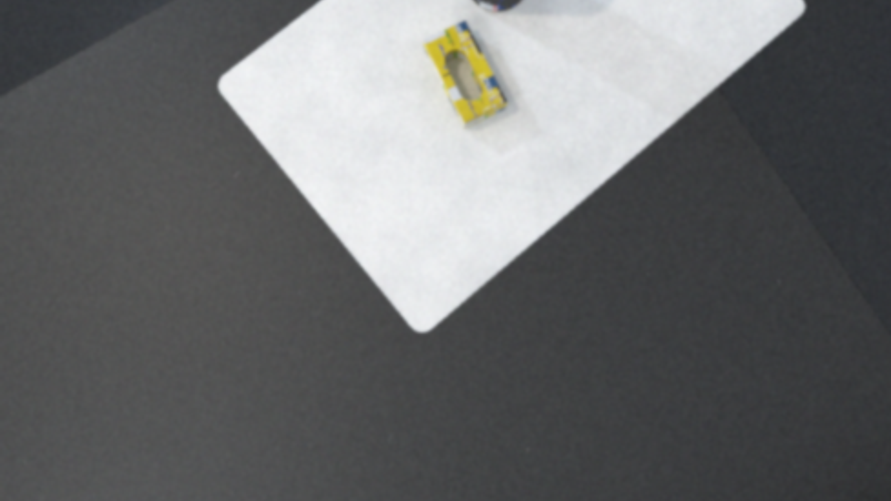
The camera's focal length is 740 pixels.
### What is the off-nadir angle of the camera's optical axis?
4°

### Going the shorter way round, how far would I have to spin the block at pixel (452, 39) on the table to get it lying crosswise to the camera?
64°

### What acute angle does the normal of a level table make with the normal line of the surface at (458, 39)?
1°

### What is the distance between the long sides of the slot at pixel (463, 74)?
1.9 cm

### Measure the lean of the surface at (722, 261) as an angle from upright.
90°

